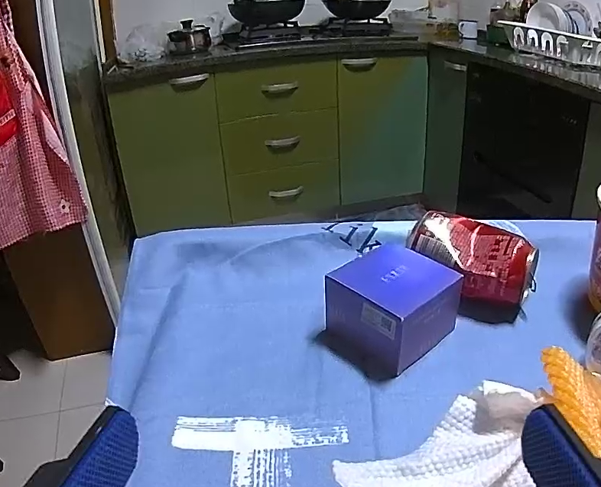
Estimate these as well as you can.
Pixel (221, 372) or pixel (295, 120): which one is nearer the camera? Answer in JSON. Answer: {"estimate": "pixel (221, 372)"}
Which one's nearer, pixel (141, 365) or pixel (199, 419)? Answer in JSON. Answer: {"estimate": "pixel (199, 419)"}
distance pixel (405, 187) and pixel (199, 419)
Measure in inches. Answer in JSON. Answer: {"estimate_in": 73.1}
